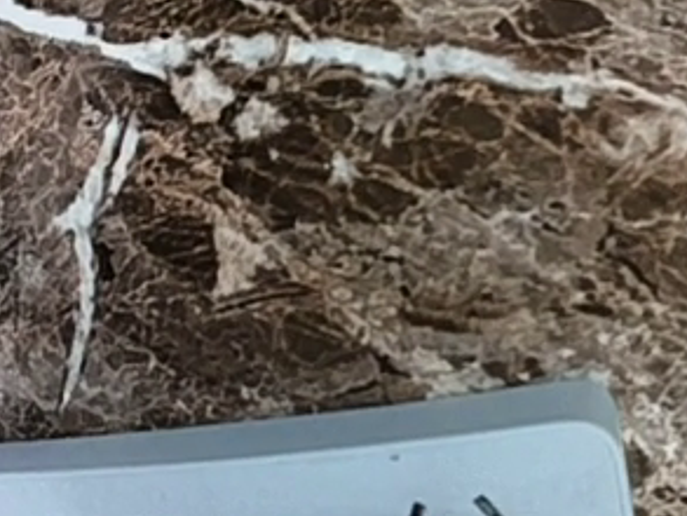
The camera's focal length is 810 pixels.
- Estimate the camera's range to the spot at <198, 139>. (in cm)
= 16.2
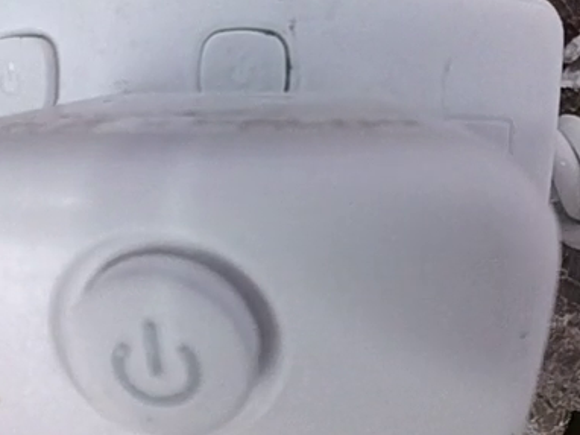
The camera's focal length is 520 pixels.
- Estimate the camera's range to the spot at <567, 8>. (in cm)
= 11.2
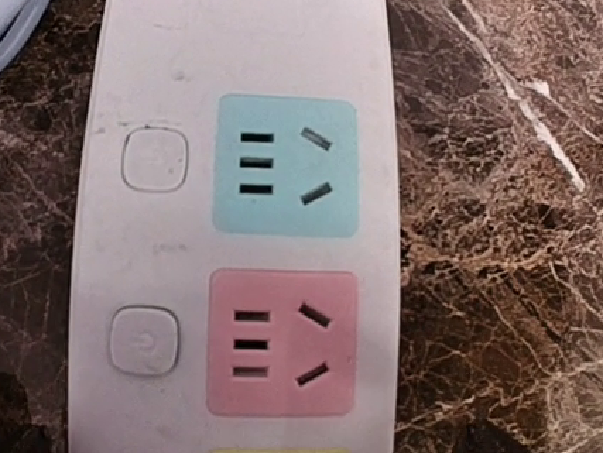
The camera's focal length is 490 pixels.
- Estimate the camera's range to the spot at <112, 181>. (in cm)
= 10.5
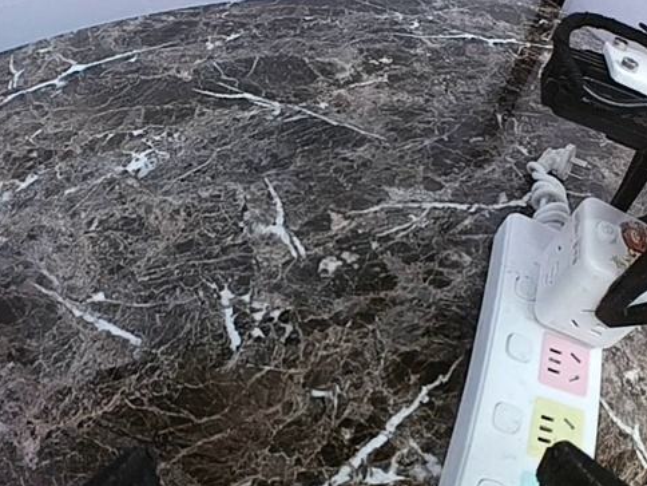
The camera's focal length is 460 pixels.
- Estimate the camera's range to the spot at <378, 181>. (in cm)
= 33.5
